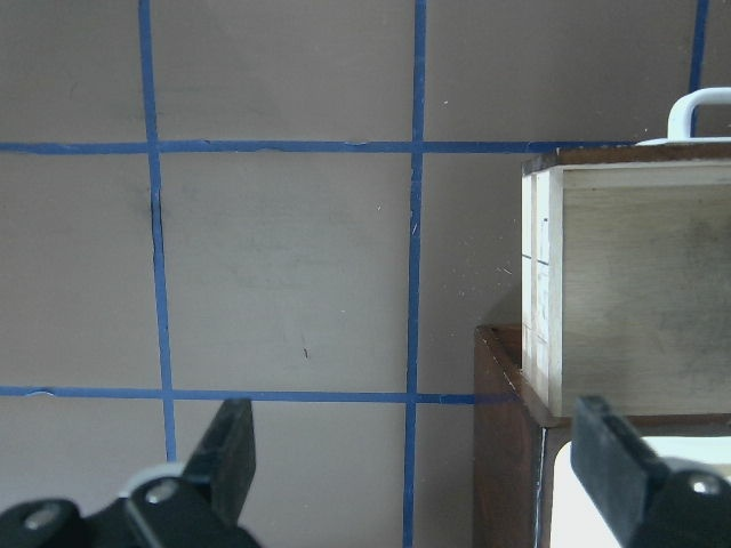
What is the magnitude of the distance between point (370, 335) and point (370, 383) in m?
0.046

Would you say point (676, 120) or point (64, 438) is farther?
point (64, 438)

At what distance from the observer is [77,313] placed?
1.628ft

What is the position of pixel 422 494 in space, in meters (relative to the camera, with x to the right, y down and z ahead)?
(0.046, 0.216, 0.518)

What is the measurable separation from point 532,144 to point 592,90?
66mm

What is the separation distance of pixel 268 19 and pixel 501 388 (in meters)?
0.354

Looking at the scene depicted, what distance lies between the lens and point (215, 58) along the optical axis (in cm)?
45.6

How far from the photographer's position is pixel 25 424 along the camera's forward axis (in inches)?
20.33

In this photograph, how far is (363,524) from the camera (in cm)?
52.5

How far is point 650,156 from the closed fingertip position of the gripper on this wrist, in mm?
214

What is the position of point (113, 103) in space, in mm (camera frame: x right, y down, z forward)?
(-227, -148, 464)

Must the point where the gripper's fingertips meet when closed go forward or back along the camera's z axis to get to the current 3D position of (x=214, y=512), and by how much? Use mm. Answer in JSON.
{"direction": "back", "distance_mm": 57}

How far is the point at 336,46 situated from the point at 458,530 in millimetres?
466

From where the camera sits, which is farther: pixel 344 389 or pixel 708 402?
pixel 344 389

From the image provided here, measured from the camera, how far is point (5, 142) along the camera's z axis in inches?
18.58

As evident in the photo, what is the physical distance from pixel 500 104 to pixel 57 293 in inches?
17.15

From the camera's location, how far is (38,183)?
0.477 m

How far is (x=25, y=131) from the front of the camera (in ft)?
1.542

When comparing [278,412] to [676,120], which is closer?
[676,120]

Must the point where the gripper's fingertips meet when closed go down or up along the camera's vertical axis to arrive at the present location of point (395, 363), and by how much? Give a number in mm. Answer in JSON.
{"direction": "down", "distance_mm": 46}

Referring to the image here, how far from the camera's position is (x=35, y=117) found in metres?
0.468

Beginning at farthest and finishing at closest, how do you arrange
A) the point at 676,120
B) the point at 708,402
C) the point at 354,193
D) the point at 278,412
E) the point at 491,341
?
the point at 278,412, the point at 354,193, the point at 491,341, the point at 708,402, the point at 676,120

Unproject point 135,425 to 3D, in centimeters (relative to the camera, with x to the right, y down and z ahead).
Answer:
(-23.0, 14.7, 51.3)

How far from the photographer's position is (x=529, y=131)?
1.514 ft

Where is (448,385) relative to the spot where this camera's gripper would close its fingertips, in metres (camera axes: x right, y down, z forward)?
(0.058, 0.067, 0.340)

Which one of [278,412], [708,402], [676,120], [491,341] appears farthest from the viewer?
[278,412]

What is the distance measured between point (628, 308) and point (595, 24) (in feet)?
0.821
